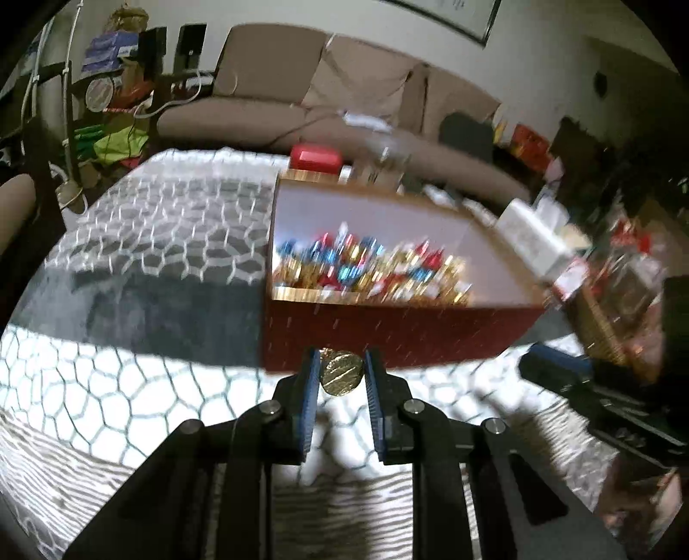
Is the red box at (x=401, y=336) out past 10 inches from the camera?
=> no
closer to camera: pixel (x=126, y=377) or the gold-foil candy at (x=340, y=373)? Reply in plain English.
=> Comparing pixel (x=126, y=377) with the gold-foil candy at (x=340, y=373), the nearer to the camera is the gold-foil candy at (x=340, y=373).
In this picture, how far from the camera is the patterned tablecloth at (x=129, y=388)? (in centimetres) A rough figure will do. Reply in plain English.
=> In this image, the depth of the patterned tablecloth at (x=129, y=388) is roughly 14 centimetres.
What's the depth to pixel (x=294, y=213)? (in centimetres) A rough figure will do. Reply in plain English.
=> In camera coordinates, pixel (x=294, y=213) has a depth of 25 centimetres.
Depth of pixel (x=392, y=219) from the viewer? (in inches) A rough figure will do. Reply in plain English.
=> Pixel (x=392, y=219) has a depth from the camera of 11 inches.
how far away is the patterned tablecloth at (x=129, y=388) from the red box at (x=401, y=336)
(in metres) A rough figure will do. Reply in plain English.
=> Measured point to point, the red box at (x=401, y=336) and the patterned tablecloth at (x=129, y=388) are 0.20 metres apart.
